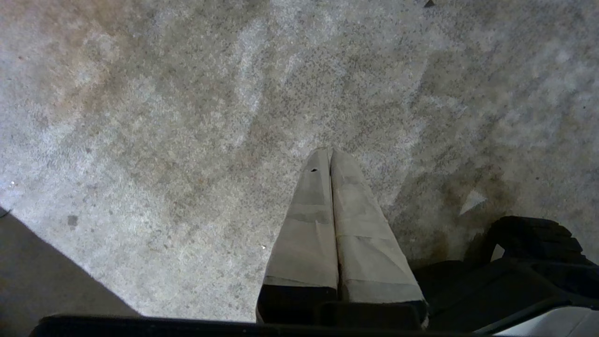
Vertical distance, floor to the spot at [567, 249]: 4.2 in
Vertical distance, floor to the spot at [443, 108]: 0.0 in
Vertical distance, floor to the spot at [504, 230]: 1.3 in
